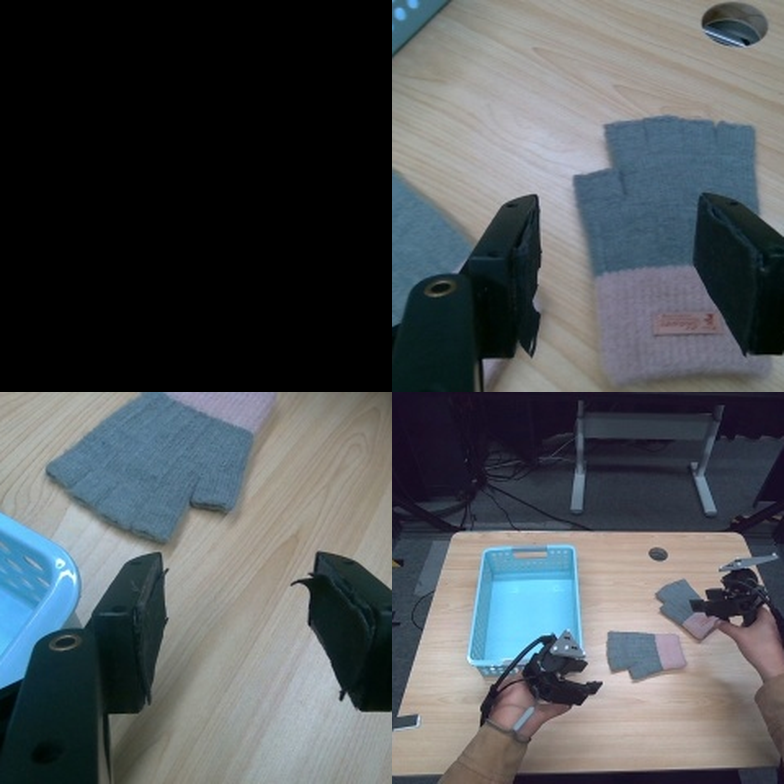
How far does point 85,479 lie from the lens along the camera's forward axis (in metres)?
0.23

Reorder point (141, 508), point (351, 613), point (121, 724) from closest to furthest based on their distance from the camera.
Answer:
point (351, 613) → point (121, 724) → point (141, 508)

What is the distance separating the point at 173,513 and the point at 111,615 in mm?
149

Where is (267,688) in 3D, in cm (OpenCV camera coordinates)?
(3.9, 5.4, 19.0)

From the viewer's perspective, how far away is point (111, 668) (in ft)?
0.28

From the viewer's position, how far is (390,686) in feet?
0.25

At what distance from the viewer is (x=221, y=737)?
0.583 feet

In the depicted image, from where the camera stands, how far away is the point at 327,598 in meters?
0.10

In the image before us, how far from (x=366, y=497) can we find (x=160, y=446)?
15.1 cm

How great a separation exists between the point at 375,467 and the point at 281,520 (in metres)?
0.10

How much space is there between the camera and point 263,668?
0.636 ft

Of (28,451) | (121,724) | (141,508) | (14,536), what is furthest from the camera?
(28,451)

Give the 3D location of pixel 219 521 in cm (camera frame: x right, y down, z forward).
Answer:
(1.6, -4.3, 23.0)

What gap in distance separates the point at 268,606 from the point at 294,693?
51 mm

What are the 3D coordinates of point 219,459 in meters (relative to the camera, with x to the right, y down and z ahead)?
(0.016, -0.087, 0.241)

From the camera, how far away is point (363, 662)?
76 millimetres

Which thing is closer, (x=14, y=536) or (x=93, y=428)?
(x=14, y=536)

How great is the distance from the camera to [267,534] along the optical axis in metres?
0.23

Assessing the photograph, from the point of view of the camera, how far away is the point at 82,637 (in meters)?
0.08

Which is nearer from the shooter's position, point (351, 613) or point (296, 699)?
point (351, 613)

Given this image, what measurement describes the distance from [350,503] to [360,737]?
0.15 metres

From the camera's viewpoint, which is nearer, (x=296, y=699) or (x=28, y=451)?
(x=296, y=699)

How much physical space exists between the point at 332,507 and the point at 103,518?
154 millimetres
